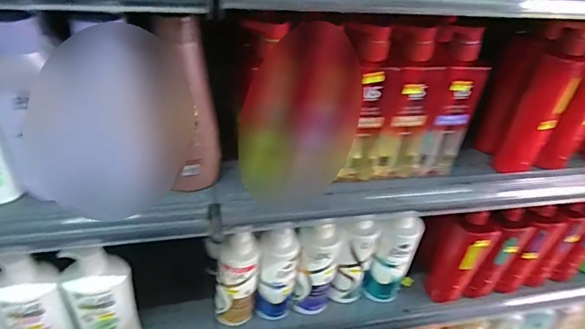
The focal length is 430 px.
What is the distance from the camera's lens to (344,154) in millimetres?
564

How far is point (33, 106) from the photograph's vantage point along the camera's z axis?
1.408 feet

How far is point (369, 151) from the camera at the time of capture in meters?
0.631

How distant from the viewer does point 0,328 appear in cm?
63.0

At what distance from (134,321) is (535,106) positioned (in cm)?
70.7

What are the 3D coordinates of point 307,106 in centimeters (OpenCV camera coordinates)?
(1.8, -7.0, 52.2)

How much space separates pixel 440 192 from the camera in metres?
0.662

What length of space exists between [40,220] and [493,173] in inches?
24.14

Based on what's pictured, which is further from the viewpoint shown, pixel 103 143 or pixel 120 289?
pixel 120 289

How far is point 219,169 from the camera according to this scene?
1.857 feet

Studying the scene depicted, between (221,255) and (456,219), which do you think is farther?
(456,219)

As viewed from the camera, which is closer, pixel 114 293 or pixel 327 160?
pixel 327 160

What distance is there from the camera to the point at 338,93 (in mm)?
520

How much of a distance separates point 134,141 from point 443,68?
38.7 cm

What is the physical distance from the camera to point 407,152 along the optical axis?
0.637 metres

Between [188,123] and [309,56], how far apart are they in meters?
0.173

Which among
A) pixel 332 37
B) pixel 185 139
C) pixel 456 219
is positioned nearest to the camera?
pixel 332 37

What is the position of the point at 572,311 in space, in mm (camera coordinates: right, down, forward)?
(714, 375, 1098)

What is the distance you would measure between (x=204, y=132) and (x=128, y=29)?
145 mm

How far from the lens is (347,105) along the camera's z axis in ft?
1.741

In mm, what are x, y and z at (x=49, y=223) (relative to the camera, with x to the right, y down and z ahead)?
(-287, 69, 514)

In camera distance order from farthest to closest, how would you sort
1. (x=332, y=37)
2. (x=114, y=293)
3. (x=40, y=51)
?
(x=114, y=293)
(x=332, y=37)
(x=40, y=51)

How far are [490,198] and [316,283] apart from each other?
1.061 feet
